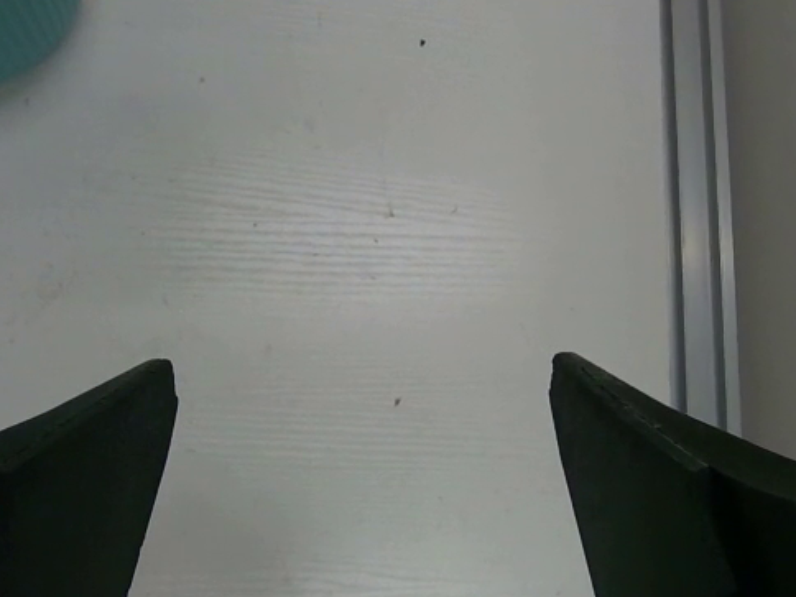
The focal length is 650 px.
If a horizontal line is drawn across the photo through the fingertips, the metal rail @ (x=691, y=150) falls above it.
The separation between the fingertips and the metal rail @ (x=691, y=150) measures 35.8 centimeters.
